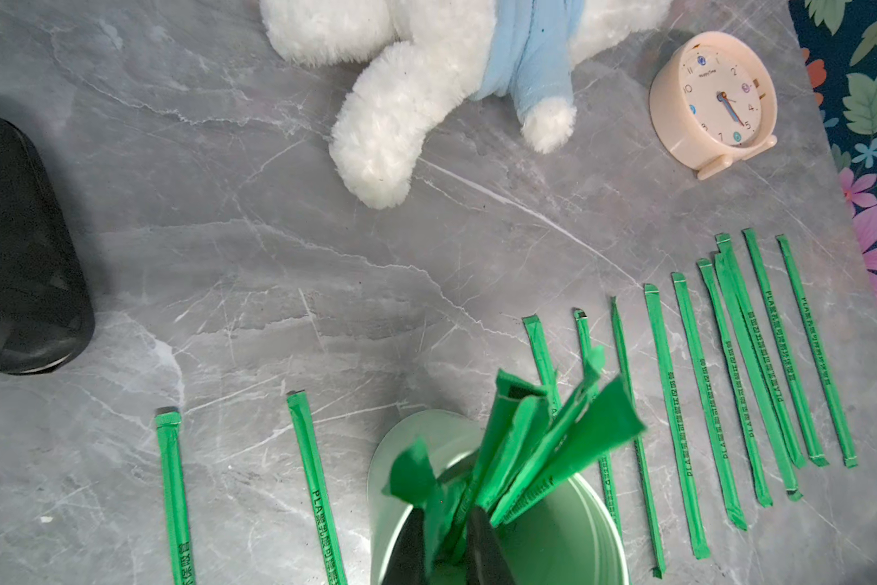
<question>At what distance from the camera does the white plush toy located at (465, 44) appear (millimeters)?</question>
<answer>250 millimeters</answer>
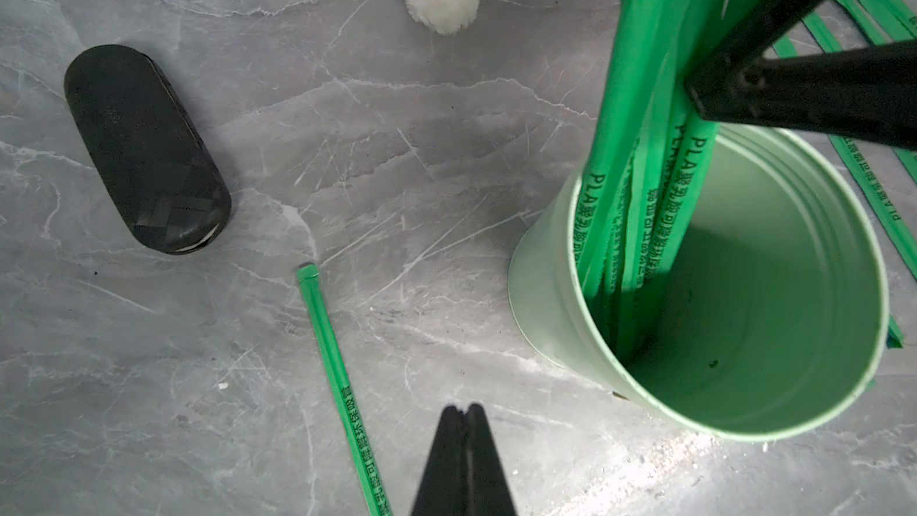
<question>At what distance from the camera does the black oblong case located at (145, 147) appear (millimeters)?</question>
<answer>258 millimeters</answer>
